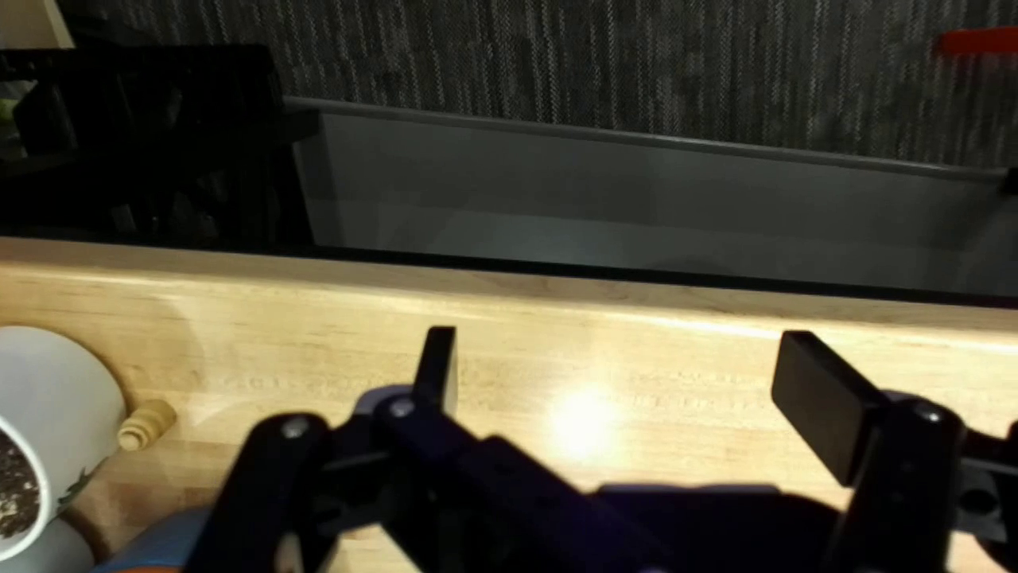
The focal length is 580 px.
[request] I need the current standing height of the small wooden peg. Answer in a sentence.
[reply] In this pose, the height of the small wooden peg is 2.2 centimetres.
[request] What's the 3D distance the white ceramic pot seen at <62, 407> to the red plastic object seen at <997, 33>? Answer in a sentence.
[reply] A string stretched from the white ceramic pot seen at <62, 407> to the red plastic object seen at <997, 33> would measure 142.7 centimetres.
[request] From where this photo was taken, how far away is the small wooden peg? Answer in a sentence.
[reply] The small wooden peg sits 25.9 centimetres from the camera.
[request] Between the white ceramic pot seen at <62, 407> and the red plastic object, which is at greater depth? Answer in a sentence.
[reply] When the white ceramic pot seen at <62, 407> and the red plastic object are compared by camera distance, the farther is the red plastic object.
